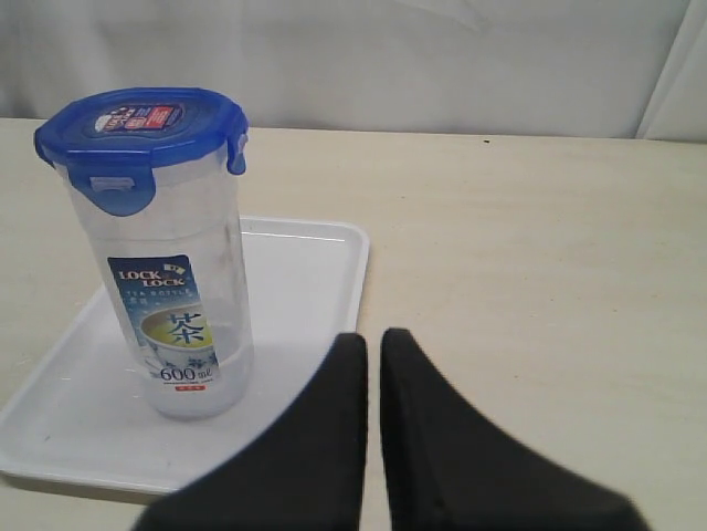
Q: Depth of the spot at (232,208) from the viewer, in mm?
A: 268mm.
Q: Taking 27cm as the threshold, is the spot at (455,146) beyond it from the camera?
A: Yes.
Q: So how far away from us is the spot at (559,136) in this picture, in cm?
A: 68.7cm.
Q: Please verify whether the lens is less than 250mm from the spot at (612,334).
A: No.
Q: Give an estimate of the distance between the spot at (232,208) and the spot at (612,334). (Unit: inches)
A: 11.4in.
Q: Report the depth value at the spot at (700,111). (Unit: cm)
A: 63.4cm.
